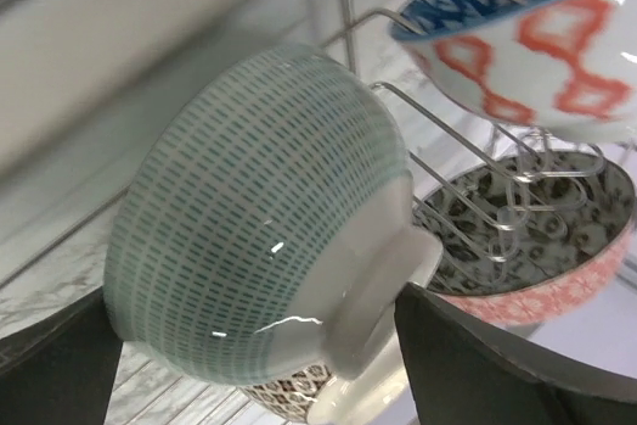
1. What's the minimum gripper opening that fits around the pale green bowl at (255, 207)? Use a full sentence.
A grasp on the pale green bowl at (255, 207) requires a jaw opening of about 7.1 centimetres.
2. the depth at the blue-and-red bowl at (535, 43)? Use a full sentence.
Measured from the camera, the blue-and-red bowl at (535, 43) is 10.5 centimetres away.
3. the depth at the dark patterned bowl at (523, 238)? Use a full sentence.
From the look of it, the dark patterned bowl at (523, 238) is 25.5 centimetres from the camera.
